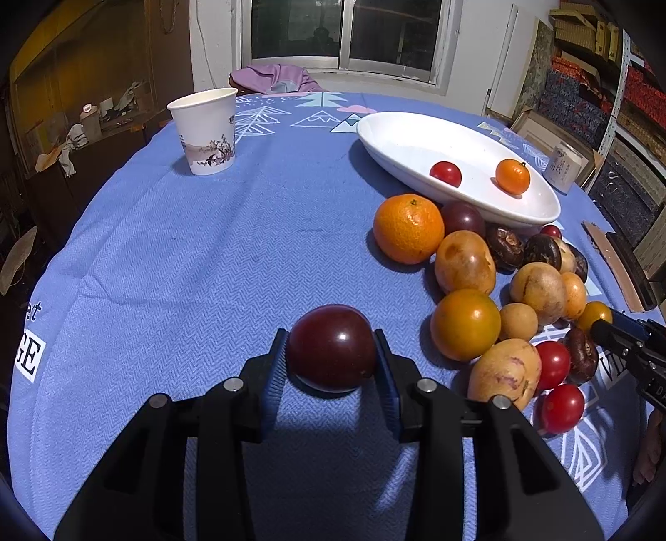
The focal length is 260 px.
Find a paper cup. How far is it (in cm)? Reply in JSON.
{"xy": [202, 115], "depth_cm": 17.9}
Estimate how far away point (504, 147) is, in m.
0.28
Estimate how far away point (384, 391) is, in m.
0.09
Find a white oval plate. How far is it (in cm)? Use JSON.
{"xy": [406, 143], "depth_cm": 29.0}
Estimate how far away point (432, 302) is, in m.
0.15
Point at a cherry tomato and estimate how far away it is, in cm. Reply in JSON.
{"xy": [445, 172], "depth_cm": 19.6}
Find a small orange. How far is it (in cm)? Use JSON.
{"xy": [408, 226], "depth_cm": 14.4}
